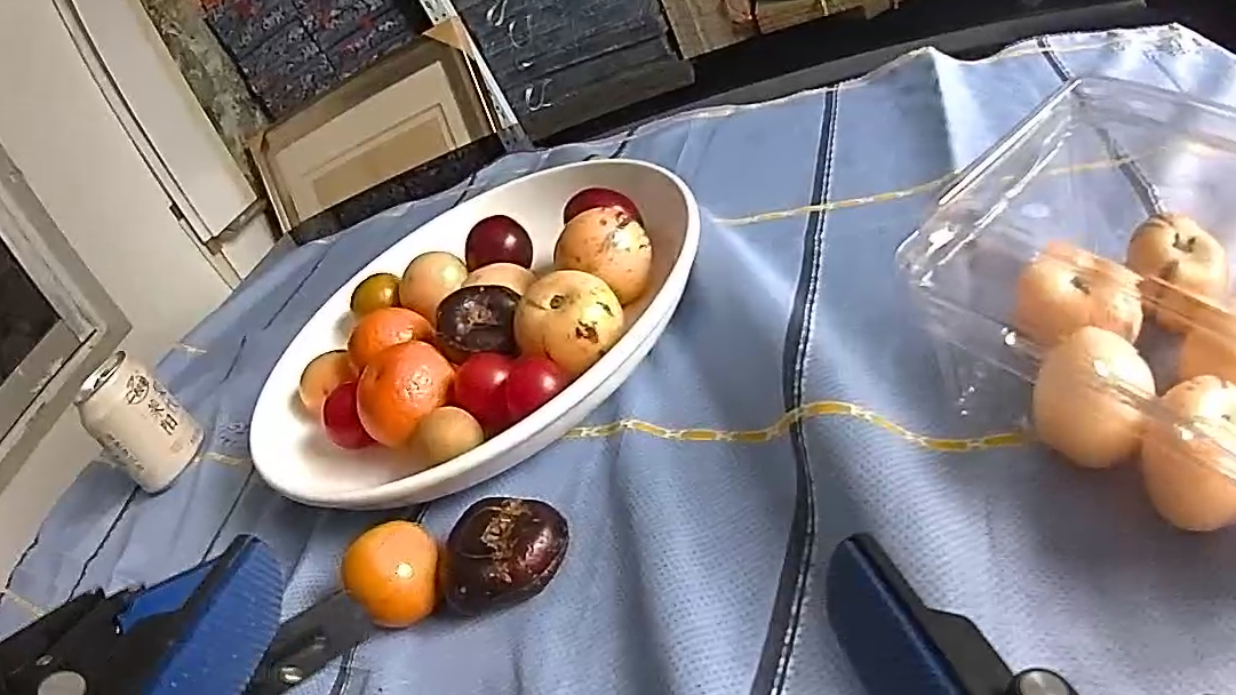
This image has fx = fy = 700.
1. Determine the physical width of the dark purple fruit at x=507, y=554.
about 0.043 metres
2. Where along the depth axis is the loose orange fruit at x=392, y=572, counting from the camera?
about 0.232 metres
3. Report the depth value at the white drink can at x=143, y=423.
about 0.413 metres
